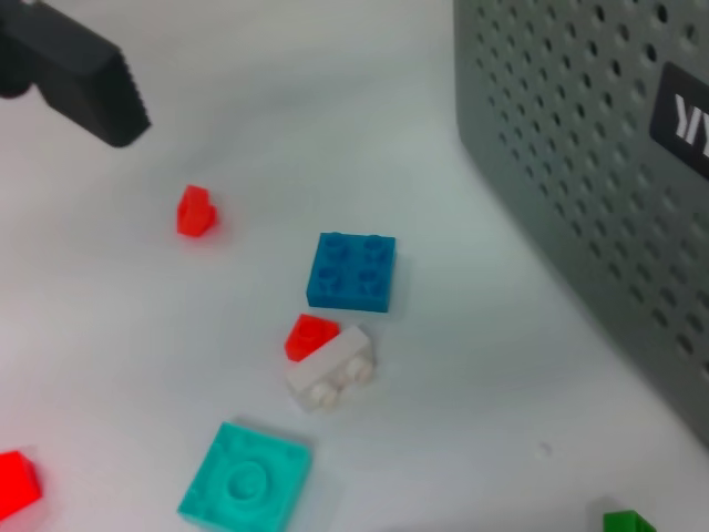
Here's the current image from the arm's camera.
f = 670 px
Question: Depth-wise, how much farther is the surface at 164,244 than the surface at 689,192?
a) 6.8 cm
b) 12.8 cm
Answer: b)

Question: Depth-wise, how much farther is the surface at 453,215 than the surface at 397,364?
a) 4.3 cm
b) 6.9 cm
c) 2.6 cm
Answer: a)

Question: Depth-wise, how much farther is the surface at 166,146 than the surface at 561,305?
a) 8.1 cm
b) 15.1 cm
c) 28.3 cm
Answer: a)

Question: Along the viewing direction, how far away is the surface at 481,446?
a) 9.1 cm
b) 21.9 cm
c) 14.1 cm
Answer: b)

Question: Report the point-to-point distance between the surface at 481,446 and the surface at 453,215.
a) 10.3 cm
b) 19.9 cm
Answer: a)

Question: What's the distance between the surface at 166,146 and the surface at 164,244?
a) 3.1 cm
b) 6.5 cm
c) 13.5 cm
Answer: b)

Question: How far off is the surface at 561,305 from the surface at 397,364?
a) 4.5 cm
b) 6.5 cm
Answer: b)

